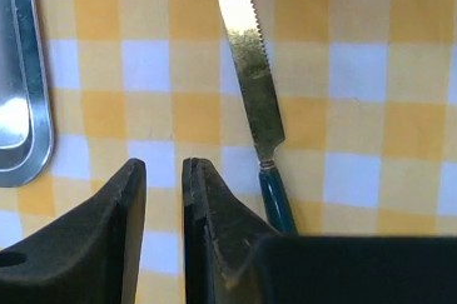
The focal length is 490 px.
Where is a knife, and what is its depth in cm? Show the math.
Position in the image: (242, 50)
Edge pixels: (238, 84), (272, 77)
Span in the image = √((272 − 238)² + (84 − 77)²) = 35 px
True span ≈ 1.7 cm
Depth = focal length × true span / span in the image = 490 × 1.7 / 35 = 23.8 cm
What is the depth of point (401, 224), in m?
0.234
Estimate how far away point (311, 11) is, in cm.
22.3
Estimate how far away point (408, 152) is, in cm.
22.5
